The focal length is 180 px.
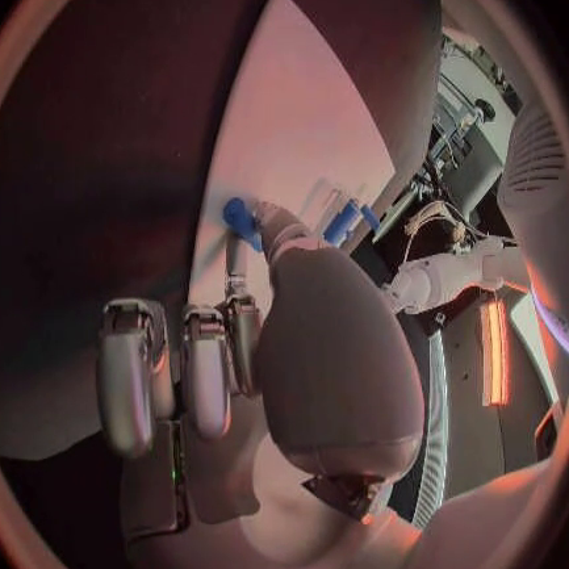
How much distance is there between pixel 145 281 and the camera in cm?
9.8

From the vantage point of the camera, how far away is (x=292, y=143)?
0.101 meters

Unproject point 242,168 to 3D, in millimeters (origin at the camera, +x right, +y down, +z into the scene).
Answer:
(-23, -53, 91)

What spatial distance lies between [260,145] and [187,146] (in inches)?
1.59

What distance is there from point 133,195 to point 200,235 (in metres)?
0.047

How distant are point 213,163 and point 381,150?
22.9 centimetres

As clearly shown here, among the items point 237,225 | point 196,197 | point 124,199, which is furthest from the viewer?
point 237,225

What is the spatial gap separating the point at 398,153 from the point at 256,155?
0.313 metres

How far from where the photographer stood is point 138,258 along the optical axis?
8.3cm

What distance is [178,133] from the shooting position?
0.190 ft

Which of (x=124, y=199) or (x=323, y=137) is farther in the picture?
(x=323, y=137)

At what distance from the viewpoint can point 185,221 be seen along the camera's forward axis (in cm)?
9.4

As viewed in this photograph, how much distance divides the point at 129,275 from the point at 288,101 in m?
0.126

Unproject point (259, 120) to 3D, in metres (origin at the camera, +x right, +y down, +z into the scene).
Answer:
(-0.012, -0.068, 0.076)

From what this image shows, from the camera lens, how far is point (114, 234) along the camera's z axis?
0.208 ft

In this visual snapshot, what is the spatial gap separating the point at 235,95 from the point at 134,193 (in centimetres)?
6.0

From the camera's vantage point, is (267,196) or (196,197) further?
(267,196)

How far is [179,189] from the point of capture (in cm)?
7.8

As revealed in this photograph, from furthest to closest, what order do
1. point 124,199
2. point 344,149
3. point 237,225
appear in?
1. point 344,149
2. point 237,225
3. point 124,199

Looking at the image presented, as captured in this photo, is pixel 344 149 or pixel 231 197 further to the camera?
pixel 344 149

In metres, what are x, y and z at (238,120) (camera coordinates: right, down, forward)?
(-0.021, -0.063, 0.069)

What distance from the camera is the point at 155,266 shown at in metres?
0.097

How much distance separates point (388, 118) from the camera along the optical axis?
0.492 feet
